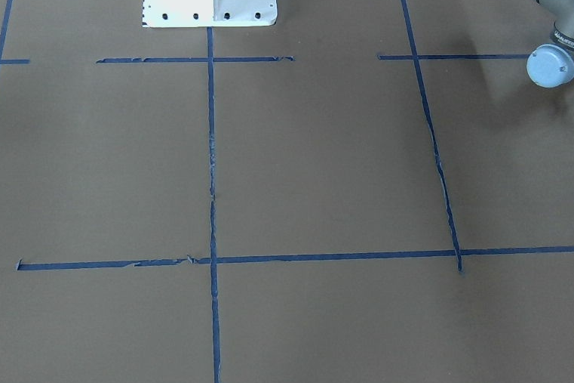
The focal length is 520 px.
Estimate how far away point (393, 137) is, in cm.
95.0
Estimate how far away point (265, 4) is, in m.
1.044
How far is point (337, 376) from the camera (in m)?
0.771
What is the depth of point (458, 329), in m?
0.809
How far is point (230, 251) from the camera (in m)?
0.840
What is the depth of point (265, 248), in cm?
84.6
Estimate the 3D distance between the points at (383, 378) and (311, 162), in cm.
37.0
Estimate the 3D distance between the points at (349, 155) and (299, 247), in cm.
20.0
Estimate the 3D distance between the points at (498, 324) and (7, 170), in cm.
83.6
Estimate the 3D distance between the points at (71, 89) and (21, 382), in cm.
51.1
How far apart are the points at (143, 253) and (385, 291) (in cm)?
39.2
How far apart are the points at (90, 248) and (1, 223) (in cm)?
15.5
